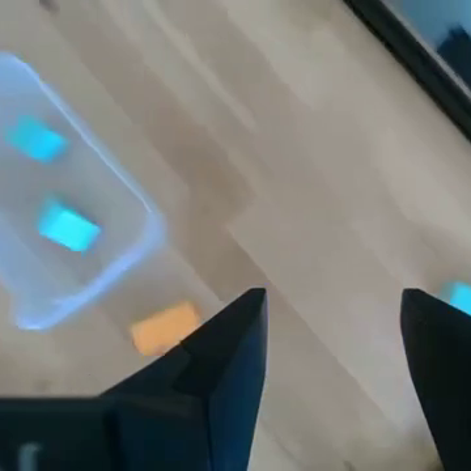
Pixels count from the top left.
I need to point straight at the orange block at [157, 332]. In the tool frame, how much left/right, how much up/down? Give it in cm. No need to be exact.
The sideways and vertical offset from the gripper's axis to the orange block at [157, 332] is 14 cm to the left and 17 cm down.
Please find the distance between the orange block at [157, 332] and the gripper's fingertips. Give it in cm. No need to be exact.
The straight-line distance between the gripper tips and the orange block at [157, 332] is 33 cm.
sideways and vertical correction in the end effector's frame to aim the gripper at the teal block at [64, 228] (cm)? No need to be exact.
The sideways and vertical offset from the gripper's axis to the teal block at [64, 228] is 22 cm to the left and 8 cm down.
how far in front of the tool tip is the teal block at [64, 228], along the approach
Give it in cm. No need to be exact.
Projected onto the approach axis, the distance from the fingertips to the teal block at [64, 228] comes to 27 cm.
